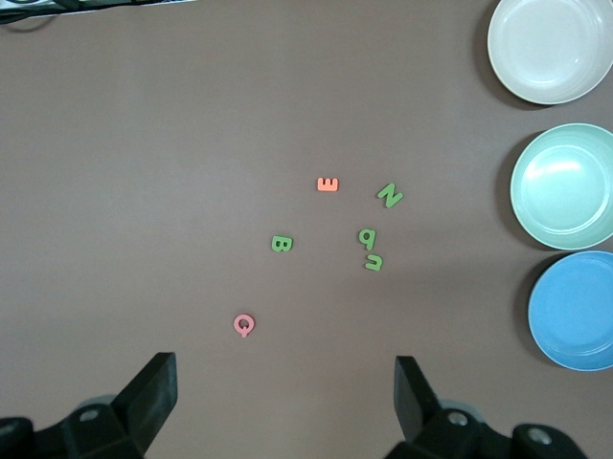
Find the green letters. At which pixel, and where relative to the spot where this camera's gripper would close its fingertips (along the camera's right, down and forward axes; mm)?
(367, 237), offset (105, -56, 447)

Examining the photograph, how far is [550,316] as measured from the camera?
609 millimetres

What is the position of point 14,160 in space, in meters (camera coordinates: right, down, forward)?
(-0.487, -0.122, 0.608)

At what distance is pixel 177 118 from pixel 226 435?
0.544 meters

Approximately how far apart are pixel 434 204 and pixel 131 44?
555 mm

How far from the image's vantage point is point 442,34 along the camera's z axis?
589mm

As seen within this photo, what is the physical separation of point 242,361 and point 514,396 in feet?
1.531

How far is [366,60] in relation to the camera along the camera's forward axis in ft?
1.944

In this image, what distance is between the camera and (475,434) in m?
0.098

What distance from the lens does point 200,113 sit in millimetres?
601

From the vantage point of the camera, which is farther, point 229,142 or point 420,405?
point 229,142

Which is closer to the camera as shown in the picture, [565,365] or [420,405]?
[420,405]

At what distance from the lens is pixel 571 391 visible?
2.050 feet

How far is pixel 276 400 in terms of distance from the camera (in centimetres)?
63.2

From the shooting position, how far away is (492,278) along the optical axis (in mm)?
614

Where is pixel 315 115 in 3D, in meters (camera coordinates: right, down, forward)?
(0.010, -0.191, 0.599)

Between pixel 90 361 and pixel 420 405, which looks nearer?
pixel 420 405

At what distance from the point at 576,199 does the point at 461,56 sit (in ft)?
0.975
